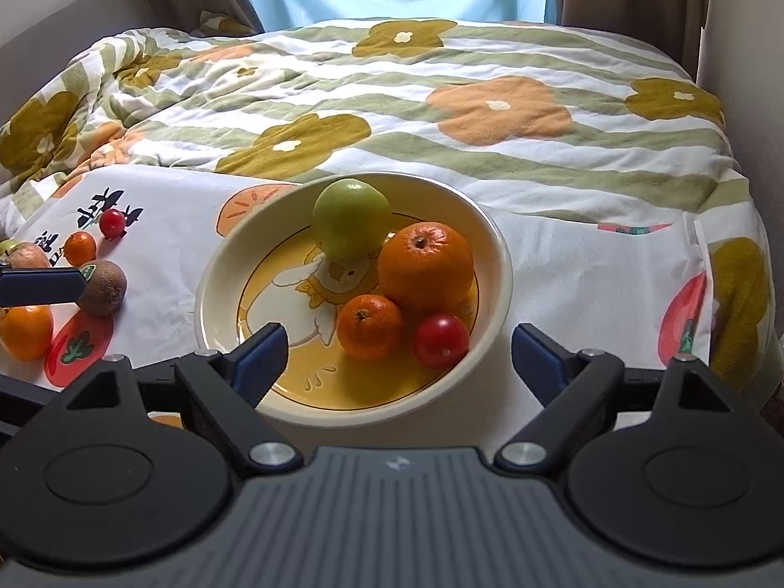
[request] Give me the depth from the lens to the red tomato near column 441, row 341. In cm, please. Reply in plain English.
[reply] The range from the camera to the red tomato near column 441, row 341 is 21.5 centimeters.
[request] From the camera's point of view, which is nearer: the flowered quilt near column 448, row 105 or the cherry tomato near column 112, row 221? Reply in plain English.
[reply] Out of the flowered quilt near column 448, row 105 and the cherry tomato near column 112, row 221, closest to the camera is the cherry tomato.
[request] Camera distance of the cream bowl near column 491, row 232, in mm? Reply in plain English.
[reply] The distance from the camera to the cream bowl near column 491, row 232 is 262 millimeters.
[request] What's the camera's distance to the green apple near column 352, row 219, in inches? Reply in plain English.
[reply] Measured from the camera, the green apple near column 352, row 219 is 10.7 inches away.
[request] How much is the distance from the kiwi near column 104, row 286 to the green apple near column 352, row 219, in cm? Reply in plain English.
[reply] The direct distance between the kiwi near column 104, row 286 and the green apple near column 352, row 219 works out to 20.8 centimeters.
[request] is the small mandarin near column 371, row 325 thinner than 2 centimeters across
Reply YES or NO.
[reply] NO
